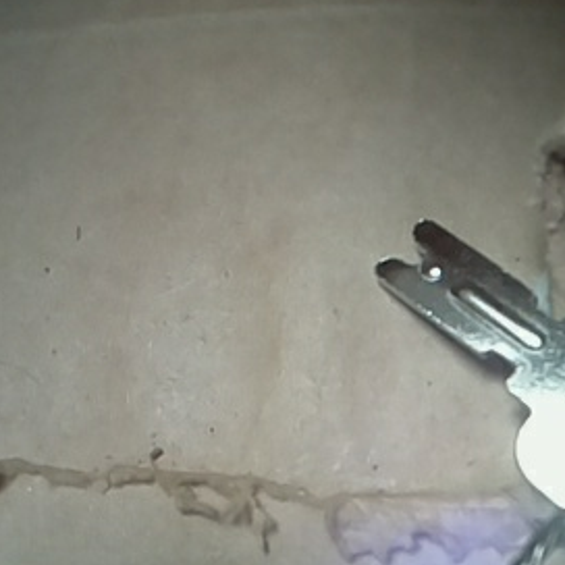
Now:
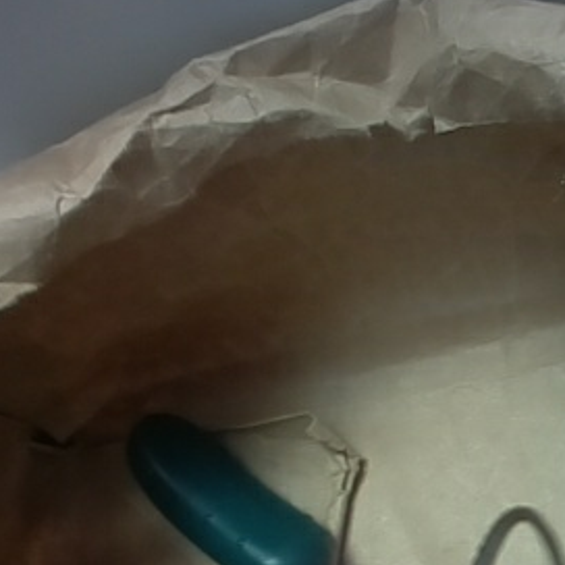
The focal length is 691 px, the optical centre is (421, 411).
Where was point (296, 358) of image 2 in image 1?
out of view
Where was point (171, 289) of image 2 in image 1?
out of view
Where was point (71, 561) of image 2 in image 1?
out of view
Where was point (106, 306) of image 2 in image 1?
out of view
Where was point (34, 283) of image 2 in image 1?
out of view
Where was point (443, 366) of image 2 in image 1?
out of view
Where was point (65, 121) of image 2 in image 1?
out of view
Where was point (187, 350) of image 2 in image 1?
out of view
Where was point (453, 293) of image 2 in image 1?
out of view
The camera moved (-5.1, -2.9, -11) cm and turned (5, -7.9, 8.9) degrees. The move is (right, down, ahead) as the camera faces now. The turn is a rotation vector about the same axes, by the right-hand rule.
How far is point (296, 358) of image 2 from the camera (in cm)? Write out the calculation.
Match in image 1: out of view, so can't triangulate
Estimated depth ≈ 21.5 cm
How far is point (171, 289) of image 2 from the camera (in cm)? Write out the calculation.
Match in image 1: out of view, so can't triangulate
Estimated depth ≈ 18.2 cm
